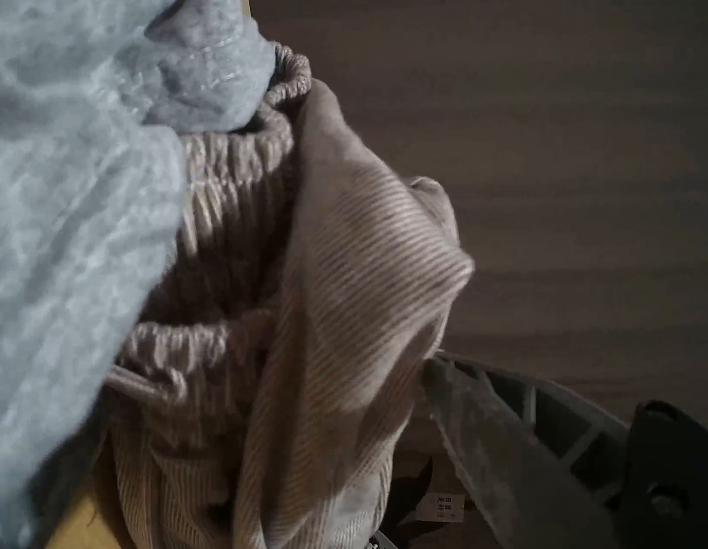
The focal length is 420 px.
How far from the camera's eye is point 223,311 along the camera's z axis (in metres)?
0.103

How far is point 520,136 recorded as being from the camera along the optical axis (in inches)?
31.83

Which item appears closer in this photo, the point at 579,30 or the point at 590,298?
the point at 579,30

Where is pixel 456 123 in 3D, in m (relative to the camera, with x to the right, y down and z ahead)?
(0.201, -0.283, 0.800)

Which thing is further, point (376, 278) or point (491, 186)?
point (491, 186)

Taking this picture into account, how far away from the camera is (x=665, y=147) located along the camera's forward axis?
80.9cm

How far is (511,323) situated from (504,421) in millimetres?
1071

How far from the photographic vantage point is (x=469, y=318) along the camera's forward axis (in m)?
1.079

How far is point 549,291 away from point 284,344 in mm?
1043

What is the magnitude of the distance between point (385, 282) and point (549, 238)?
952mm

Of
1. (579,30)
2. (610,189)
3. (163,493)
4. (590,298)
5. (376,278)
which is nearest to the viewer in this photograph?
(376,278)

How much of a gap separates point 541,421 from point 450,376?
0.068ft

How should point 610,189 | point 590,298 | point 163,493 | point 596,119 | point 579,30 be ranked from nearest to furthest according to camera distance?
1. point 163,493
2. point 579,30
3. point 596,119
4. point 610,189
5. point 590,298

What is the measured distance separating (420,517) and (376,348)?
4.020 ft

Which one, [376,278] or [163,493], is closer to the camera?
[376,278]

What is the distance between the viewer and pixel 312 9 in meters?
0.684

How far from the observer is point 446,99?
2.544 feet

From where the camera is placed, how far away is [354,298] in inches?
3.38

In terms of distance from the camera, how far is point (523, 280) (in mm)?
1004

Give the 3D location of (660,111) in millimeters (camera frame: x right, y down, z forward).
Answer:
(600, -302, 768)

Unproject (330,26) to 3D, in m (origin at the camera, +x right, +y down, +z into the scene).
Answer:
(-0.031, -0.440, 0.702)

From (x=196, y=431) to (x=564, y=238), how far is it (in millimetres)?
984

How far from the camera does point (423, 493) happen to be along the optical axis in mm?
1132
